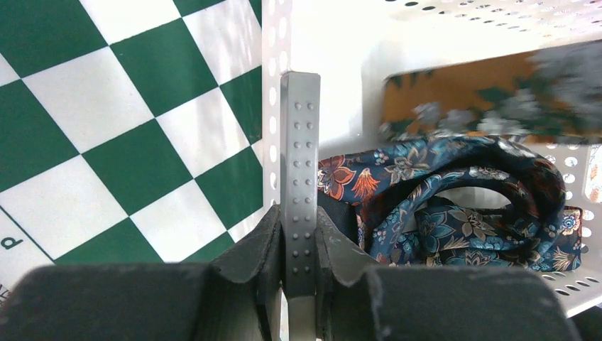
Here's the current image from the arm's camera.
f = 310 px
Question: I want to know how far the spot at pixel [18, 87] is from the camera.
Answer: 12.7 cm.

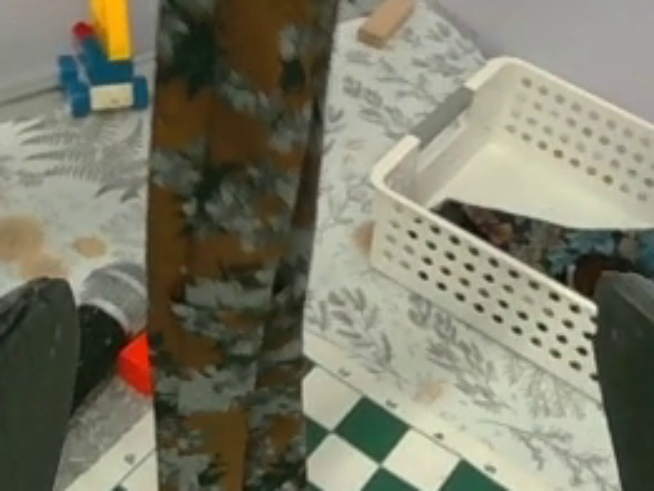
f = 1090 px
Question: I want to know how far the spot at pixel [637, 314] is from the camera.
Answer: 13.0 cm.

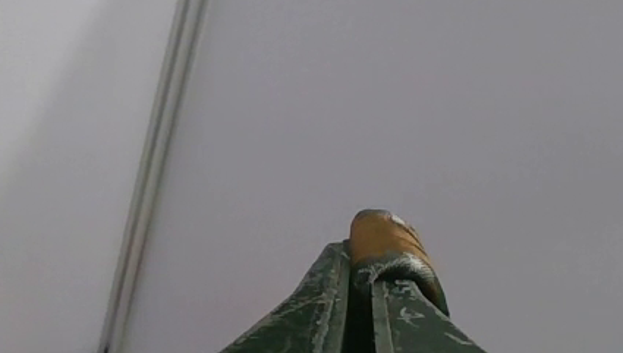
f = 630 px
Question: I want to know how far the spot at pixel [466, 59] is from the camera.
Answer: 77.9 cm.

